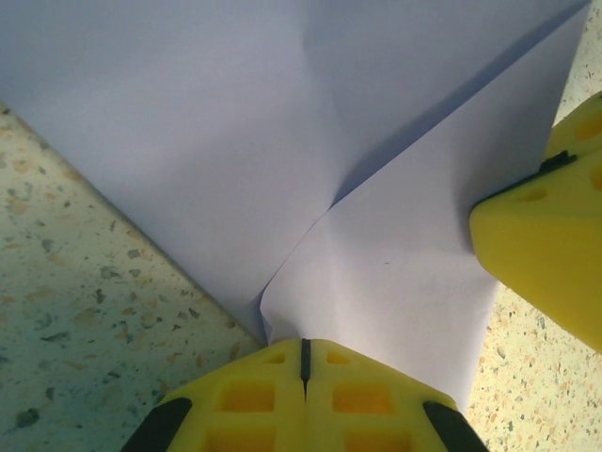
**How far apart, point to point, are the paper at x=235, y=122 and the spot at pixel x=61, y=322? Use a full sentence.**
Measured in 3D, the distance from the paper at x=235, y=122 to the spot at pixel x=61, y=322 is 5.5 cm.

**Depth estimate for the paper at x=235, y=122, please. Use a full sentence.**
The camera sees the paper at x=235, y=122 at a depth of 8.4 cm.

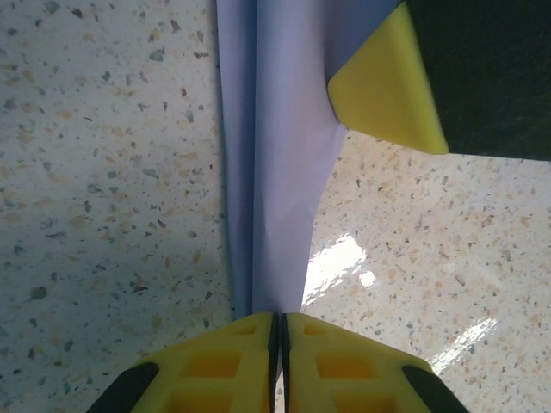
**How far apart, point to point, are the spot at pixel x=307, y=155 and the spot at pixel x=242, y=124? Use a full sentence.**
Measured in 3D, the distance from the spot at pixel x=307, y=155 to the spot at pixel x=242, y=124 is 2.3 cm.

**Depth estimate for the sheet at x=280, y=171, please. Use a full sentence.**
The camera sees the sheet at x=280, y=171 at a depth of 10.3 cm.

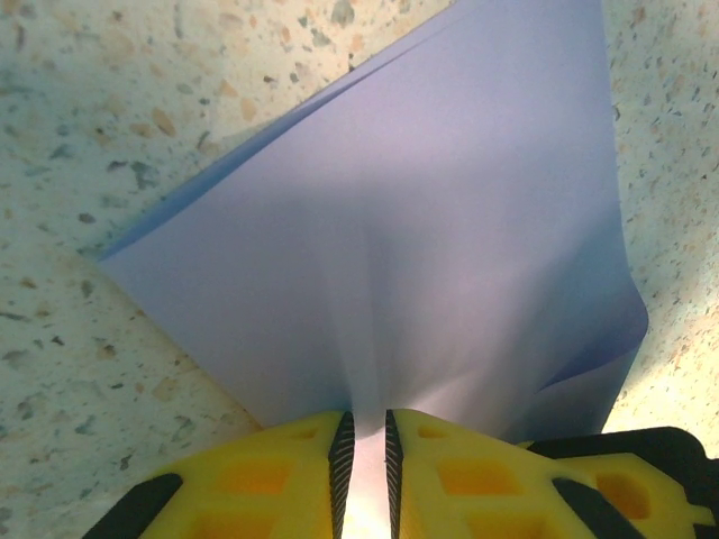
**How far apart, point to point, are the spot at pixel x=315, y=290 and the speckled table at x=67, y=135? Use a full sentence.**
Measured in 3D, the distance from the spot at pixel x=315, y=290 to the speckled table at x=67, y=135 is 4.2 cm.

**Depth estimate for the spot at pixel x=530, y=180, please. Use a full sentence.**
The camera sees the spot at pixel x=530, y=180 at a depth of 9.2 cm.

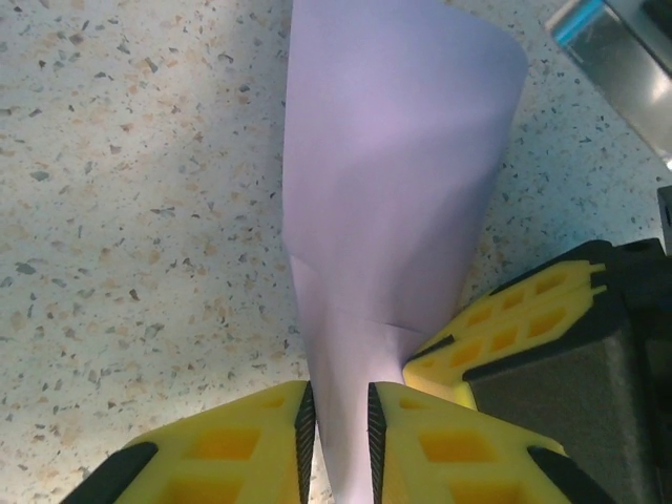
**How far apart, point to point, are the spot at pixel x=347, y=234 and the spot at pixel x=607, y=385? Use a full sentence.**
Measured in 3D, the distance from the spot at pixel x=347, y=234 to the spot at pixel x=607, y=385 is 8.0 cm.

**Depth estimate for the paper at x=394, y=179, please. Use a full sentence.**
The camera sees the paper at x=394, y=179 at a depth of 13.8 cm.

